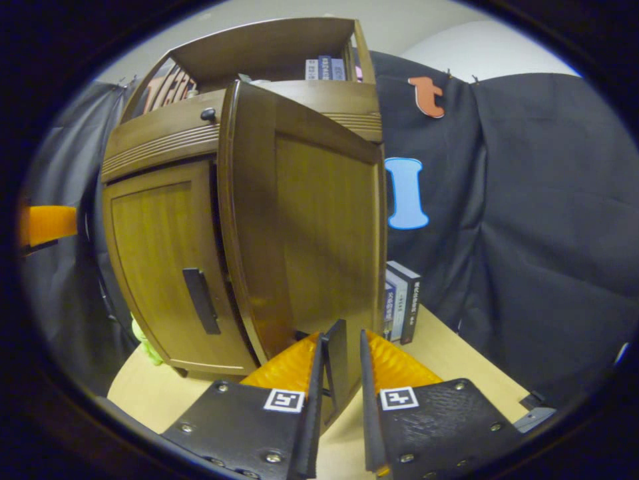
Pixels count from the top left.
Pick the farther one: pixel (478, 224) or pixel (216, 229).
A: pixel (478, 224)
B: pixel (216, 229)
A
Estimate the real-world distance between pixel (216, 229) and pixel (224, 313).
A: 0.166 m
B: 0.260 m
C: 0.106 m
A
Depth reading at pixel (428, 315)?
A: 0.408 m
B: 1.220 m
C: 0.706 m
C
